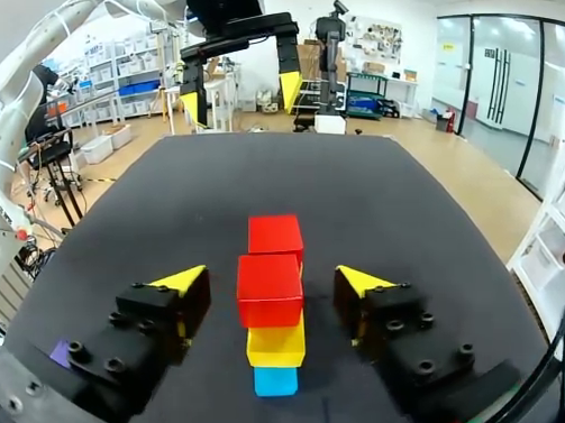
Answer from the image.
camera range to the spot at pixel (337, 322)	0.2m.
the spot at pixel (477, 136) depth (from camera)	2.9m.
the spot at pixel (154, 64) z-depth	3.1m.
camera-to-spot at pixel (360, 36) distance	3.2m.
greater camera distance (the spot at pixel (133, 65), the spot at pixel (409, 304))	The spot at pixel (133, 65).
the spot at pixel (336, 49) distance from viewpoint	1.9m.
